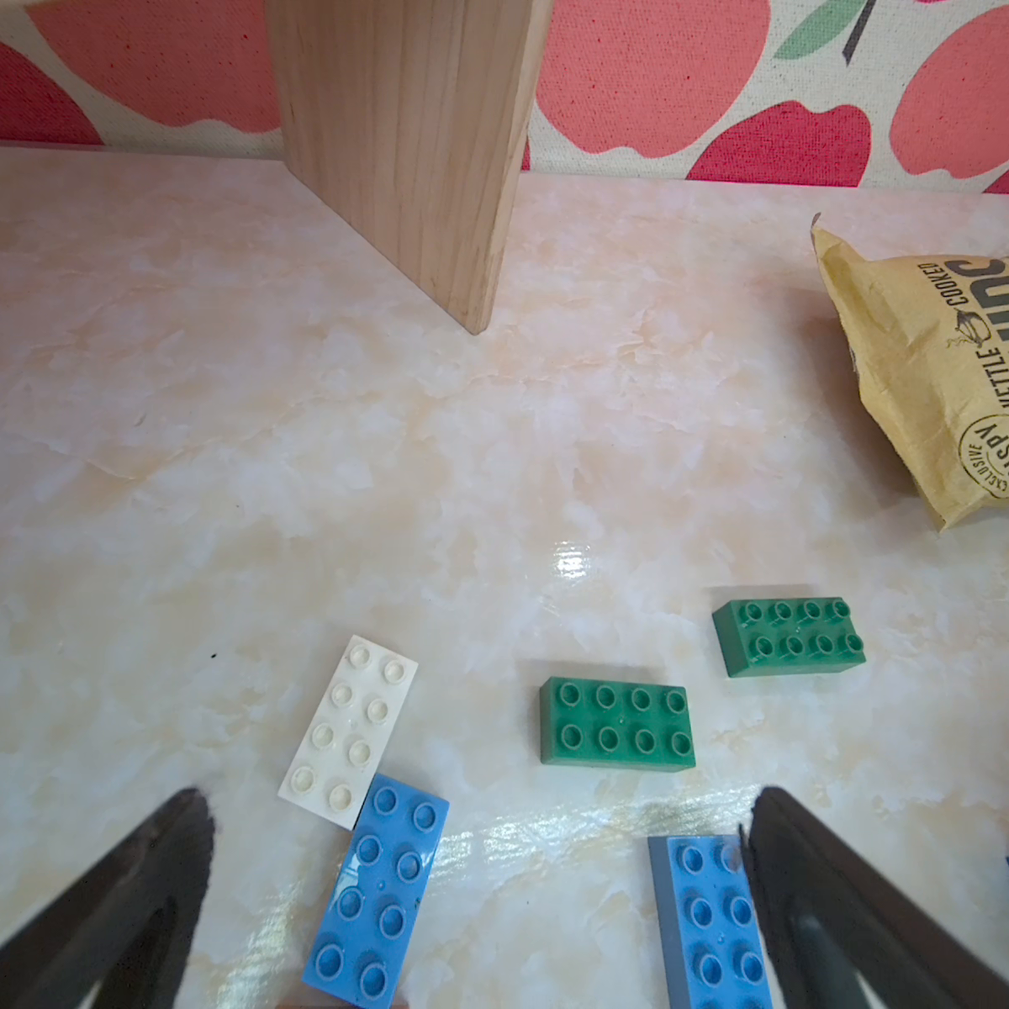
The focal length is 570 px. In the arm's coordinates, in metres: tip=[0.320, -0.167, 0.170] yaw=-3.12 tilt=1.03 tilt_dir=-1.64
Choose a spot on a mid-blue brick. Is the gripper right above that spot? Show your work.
Mid-blue brick: at (356, 958)
Going straight down, the gripper lands at: (429, 843)
Error right in the image ~ -0.024 m
Error up in the image ~ -0.032 m
Image right, in the arm's axes = (cos(yaw), sin(yaw)) = (cos(-3.12), sin(-3.12)) = (-1.000, -0.022)
Image up, in the arm's axes = (-sin(yaw), cos(yaw)) = (0.022, -1.000)
Move = error right * image right + error up * image up = -0.024 * (-1.000, -0.022) + (-0.032) * (0.022, -1.000) = (0.023, 0.033) m
New position = tip + move = (0.320, -0.167) + (0.023, 0.033) = (0.343, -0.134) m
Distance to move = sqrt(0.023**2 + 0.033**2) = 0.040 m
Lined up (within 0.02 m)? 0.040 >= 0.02, so no
